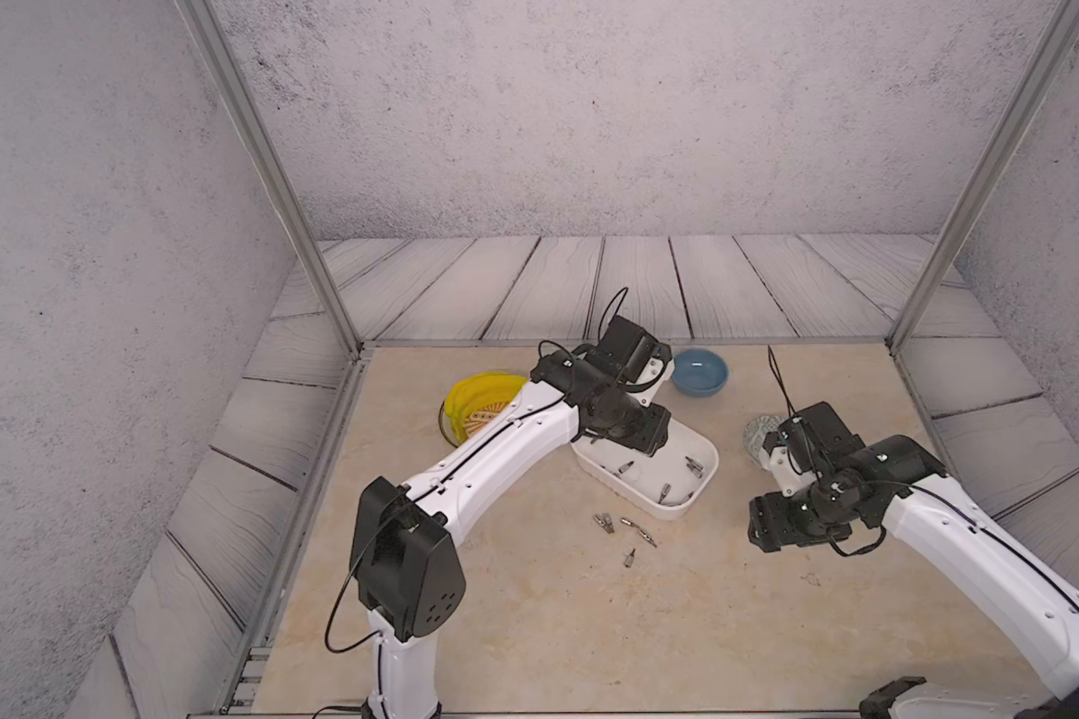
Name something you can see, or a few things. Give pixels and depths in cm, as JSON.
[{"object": "blue ceramic bowl", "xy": [696, 373], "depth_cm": 116.1}]
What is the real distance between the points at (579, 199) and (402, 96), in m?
0.323
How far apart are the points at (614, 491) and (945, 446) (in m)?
0.658
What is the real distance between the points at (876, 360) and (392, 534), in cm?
105.7
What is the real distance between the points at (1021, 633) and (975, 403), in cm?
69.1
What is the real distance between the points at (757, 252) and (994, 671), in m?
0.765
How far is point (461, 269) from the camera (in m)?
1.129
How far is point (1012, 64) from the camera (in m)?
0.853
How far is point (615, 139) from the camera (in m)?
0.942
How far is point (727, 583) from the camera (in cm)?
89.7
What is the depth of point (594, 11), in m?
0.804
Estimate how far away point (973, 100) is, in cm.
89.2
